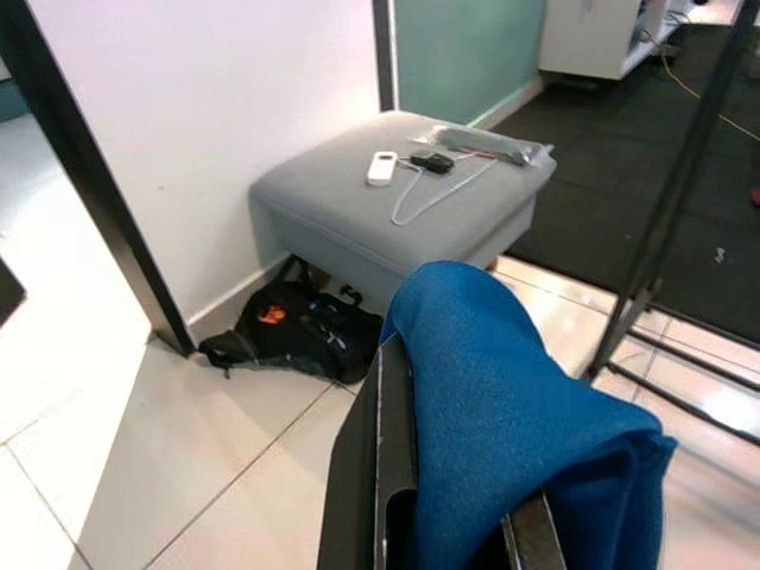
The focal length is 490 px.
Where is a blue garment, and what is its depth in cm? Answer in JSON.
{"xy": [507, 428], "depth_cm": 6.4}
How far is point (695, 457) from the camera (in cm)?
85.2
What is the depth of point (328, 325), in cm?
109.3
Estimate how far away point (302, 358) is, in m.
1.07
